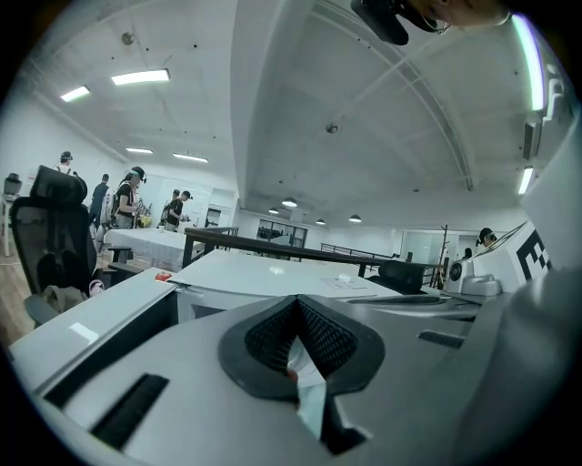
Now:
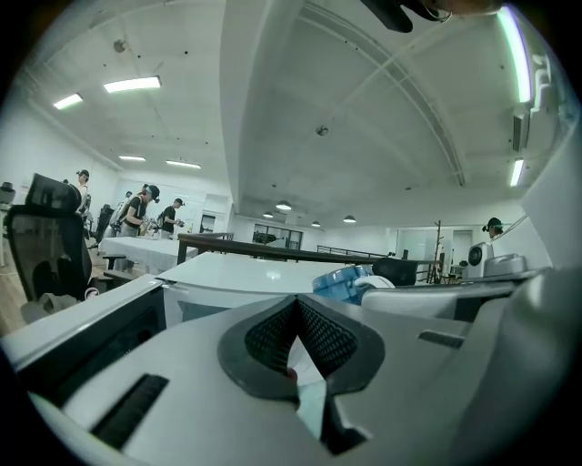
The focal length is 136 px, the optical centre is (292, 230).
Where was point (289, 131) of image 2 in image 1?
[298, 127]
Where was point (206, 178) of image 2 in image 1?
[213, 172]
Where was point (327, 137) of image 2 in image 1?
[337, 135]
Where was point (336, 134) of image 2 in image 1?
[346, 132]
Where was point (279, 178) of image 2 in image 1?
[286, 175]
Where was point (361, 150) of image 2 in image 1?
[370, 149]
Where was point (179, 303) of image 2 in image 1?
[193, 306]
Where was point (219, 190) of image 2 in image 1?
[226, 185]
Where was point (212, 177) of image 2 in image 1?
[219, 171]
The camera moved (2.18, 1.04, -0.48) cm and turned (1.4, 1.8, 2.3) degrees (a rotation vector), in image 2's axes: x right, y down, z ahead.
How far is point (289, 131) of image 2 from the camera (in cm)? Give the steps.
In image 1: (298, 127)
Lens distortion: too large to triangulate
Estimated depth ≈ 274.4 cm
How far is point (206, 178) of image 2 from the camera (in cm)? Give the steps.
In image 1: (213, 172)
Lens distortion: too large to triangulate
Estimated depth ≈ 449.5 cm
